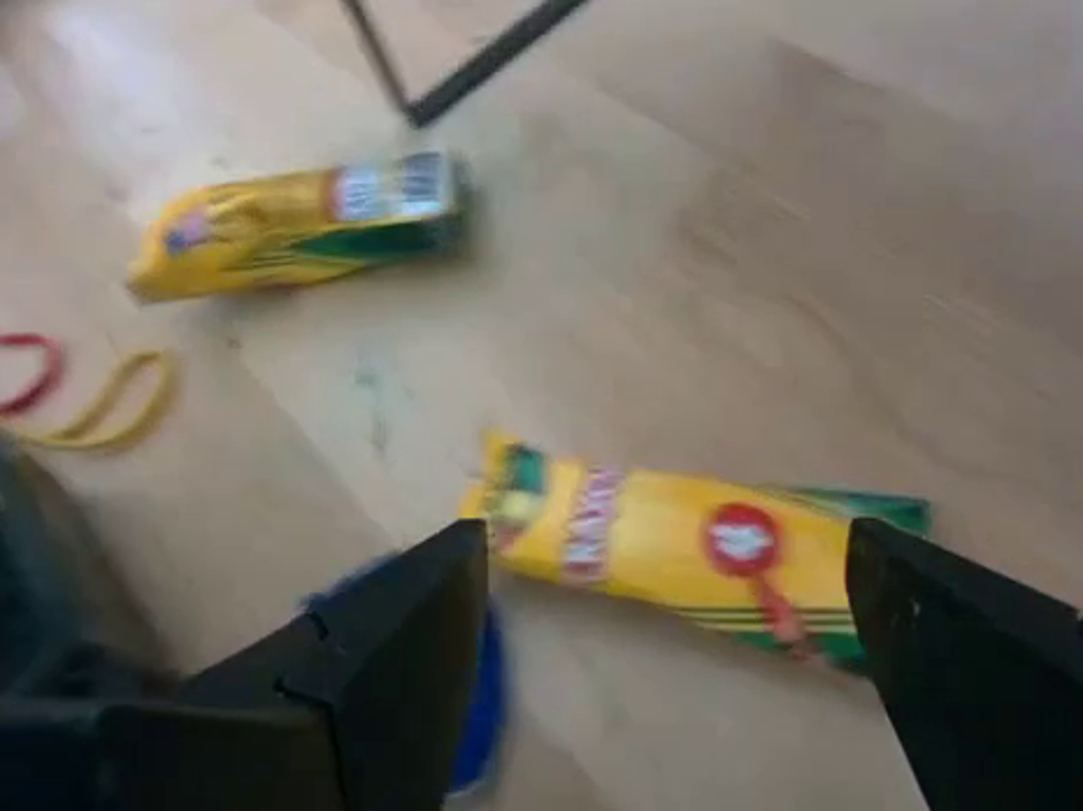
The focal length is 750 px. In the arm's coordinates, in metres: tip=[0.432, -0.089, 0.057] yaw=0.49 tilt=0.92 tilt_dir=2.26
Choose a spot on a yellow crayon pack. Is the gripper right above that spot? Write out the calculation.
Yellow crayon pack: at (296, 228)
Going straight down, the gripper lands at: (698, 614)
Offset right in the picture ≈ -0.104 m
Offset up in the picture ≈ 0.113 m
Picture right, in the arm's axes = (cos(yaw), sin(yaw)) = (cos(0.49), sin(0.49)) = (0.882, 0.471)
Picture up, in the arm's axes = (-sin(yaw), cos(yaw)) = (-0.471, 0.882)
Move = offset right × picture right + offset up × picture up = -0.104 × (0.882, 0.471) + 0.113 × (-0.471, 0.882) = (-0.145, 0.051) m
New position = tip + move = (0.432, -0.089) + (-0.145, 0.051) = (0.287, -0.038) m
Distance to move = √((-0.145)² + 0.051²) = 0.154 m
Lined up (within 0.02 m)? 0.154 ≥ 0.02, so no
